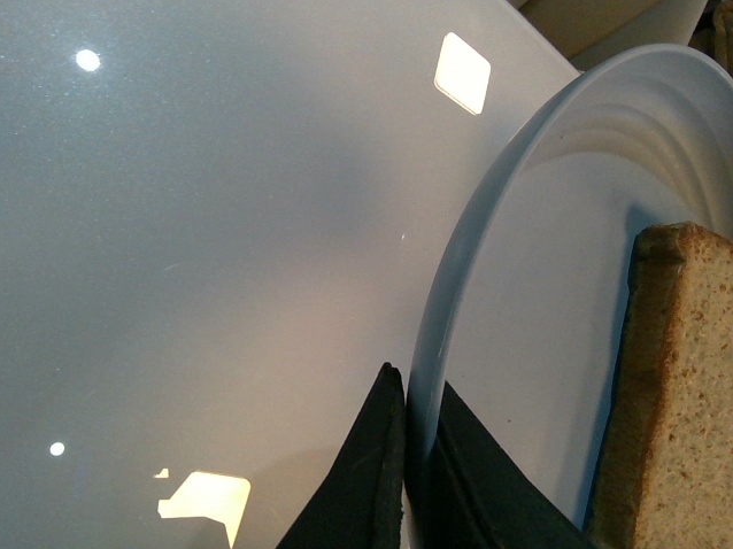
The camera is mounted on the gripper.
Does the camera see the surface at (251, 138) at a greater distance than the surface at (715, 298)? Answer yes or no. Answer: yes
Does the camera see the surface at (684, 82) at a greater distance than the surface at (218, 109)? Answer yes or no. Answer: no
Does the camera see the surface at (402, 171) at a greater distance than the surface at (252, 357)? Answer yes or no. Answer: yes
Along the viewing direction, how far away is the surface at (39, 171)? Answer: about 29.0 cm
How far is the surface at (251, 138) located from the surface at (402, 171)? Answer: about 15.4 cm
